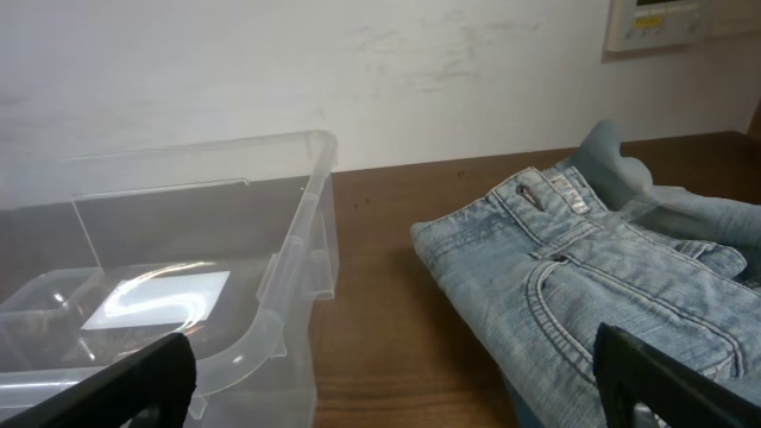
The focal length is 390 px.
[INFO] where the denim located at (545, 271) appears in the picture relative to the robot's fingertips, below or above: above
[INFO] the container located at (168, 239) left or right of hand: left
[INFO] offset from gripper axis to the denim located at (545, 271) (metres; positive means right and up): (+0.101, -0.059)
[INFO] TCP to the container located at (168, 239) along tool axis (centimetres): 29.9
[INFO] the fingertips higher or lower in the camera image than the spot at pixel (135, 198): lower
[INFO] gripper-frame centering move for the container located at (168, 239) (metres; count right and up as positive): (-0.232, -0.131)
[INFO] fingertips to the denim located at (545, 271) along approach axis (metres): 0.127
